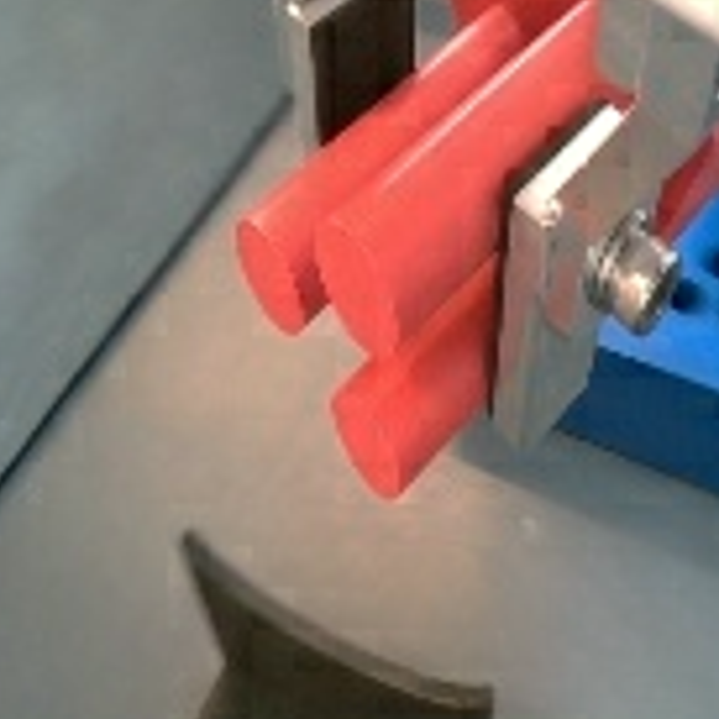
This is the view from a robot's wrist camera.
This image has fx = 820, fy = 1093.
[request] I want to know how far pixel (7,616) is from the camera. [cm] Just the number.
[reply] 37.7
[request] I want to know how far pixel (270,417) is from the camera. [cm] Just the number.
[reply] 42.4
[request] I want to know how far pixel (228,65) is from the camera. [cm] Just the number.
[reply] 54.9
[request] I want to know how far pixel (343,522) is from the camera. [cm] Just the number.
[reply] 38.4
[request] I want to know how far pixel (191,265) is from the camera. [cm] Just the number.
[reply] 49.3
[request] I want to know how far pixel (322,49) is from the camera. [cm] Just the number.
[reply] 13.3
